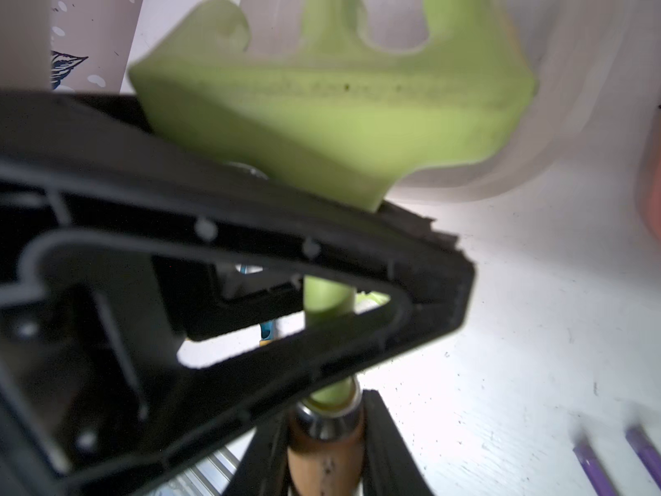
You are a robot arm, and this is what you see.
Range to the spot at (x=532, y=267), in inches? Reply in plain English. Close to 8.3 inches.
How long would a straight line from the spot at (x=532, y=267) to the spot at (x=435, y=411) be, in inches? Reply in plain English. Straight line: 5.1 inches.
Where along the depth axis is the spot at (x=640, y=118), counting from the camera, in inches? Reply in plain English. 7.5 inches from the camera.
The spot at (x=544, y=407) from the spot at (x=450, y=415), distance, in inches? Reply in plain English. ~2.5 inches
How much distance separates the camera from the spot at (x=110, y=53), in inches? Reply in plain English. The spot at (x=110, y=53) sits about 20.5 inches away.
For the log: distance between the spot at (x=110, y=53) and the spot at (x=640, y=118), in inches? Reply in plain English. Somewhere around 29.9 inches.
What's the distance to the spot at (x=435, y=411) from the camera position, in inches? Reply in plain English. It's roughly 9.1 inches from the lens.
